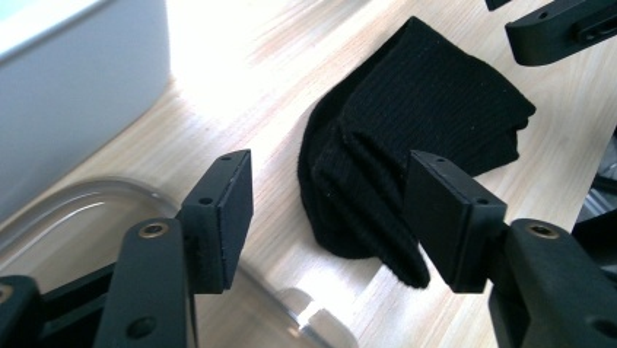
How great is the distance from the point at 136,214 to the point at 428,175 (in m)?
0.12

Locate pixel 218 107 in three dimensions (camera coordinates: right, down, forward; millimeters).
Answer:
(-45, -34, 158)

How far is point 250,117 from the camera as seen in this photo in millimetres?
162

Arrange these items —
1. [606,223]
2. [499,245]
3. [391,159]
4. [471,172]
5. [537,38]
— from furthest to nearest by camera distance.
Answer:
[606,223] > [471,172] > [391,159] > [537,38] > [499,245]

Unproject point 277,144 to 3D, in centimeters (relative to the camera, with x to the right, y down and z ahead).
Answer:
(-1.6, -1.5, 16.2)

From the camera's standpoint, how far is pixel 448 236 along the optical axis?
8.4 cm

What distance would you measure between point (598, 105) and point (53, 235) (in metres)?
0.36

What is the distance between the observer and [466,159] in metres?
0.18

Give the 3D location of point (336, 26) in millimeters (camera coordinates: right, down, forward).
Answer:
(17, -91, 195)

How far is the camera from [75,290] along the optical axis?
0.07 meters

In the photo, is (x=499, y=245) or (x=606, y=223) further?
(x=606, y=223)

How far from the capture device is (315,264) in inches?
5.90

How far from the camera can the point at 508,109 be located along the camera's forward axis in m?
0.18

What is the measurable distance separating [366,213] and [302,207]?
0.102 ft

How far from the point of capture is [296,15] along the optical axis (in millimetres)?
188

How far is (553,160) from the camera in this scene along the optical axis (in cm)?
21.6

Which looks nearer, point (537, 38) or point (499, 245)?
point (499, 245)

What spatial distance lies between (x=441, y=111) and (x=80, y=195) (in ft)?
0.60

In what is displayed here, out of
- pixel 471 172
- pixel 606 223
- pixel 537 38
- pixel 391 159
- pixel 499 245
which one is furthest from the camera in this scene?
pixel 606 223

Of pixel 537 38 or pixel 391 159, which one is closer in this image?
pixel 537 38

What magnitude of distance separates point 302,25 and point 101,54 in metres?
0.12

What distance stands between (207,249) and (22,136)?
0.225 ft

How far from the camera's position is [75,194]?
12.8 centimetres
